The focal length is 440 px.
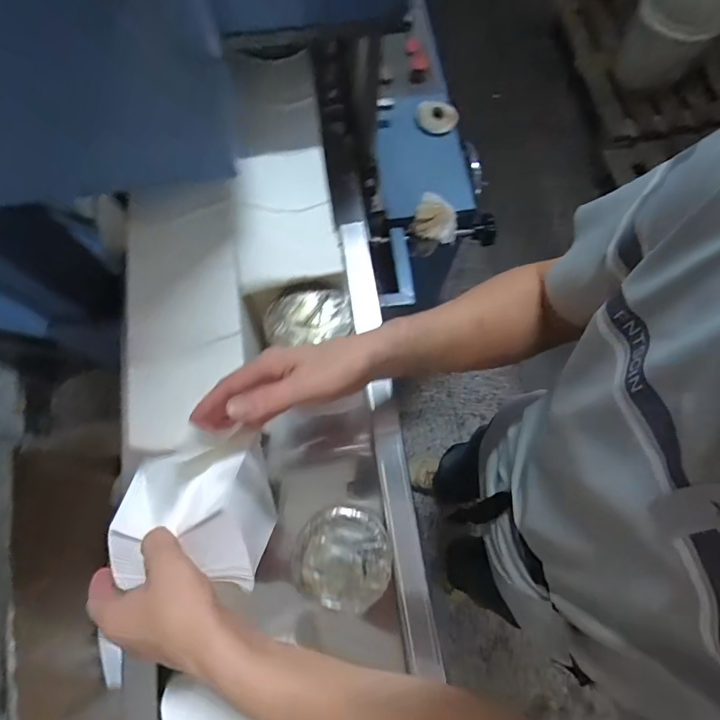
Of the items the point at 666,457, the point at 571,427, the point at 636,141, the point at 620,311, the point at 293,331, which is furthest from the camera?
the point at 636,141

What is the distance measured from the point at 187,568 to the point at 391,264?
0.606m

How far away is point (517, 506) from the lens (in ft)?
1.652

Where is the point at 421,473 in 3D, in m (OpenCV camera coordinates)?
(0.199, 0.365, 1.429)

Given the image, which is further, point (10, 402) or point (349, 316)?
point (10, 402)

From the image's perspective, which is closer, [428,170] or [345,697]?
[345,697]

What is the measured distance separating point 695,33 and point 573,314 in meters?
1.836

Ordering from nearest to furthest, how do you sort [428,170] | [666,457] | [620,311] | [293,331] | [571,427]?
1. [666,457]
2. [620,311]
3. [571,427]
4. [293,331]
5. [428,170]

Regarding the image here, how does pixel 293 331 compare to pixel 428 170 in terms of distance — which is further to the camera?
pixel 428 170

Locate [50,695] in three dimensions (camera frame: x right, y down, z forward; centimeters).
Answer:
(-43.7, 47.4, 62.5)

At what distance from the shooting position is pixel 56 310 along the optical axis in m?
0.675

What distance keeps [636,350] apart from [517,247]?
2.082 feet

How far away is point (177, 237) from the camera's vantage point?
1.552 ft

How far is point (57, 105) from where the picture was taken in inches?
15.98

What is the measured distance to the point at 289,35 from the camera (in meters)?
0.523

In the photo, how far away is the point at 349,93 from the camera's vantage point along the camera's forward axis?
0.671m

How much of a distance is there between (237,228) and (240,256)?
0.035 meters

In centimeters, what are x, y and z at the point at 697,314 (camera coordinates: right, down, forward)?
(19.0, -2.5, 24.9)

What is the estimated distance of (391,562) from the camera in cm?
41.7

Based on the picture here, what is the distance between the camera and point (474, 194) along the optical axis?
98.4 cm

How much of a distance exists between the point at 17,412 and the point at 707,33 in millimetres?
2672

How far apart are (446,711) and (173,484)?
0.278m

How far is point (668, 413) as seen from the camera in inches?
10.55
